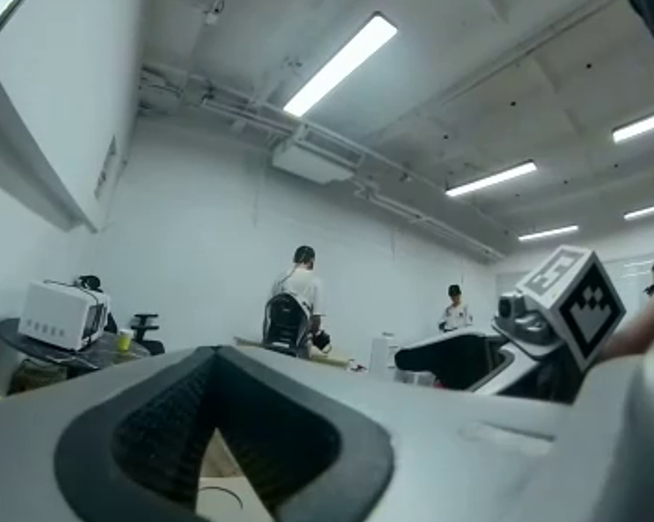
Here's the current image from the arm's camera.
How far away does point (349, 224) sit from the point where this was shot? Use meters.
4.398 m
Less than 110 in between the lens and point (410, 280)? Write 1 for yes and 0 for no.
0
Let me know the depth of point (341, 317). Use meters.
4.189 m
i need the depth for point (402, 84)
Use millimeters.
2797 mm
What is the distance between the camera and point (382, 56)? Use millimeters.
2417 mm
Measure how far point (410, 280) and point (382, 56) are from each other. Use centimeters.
373.7 cm
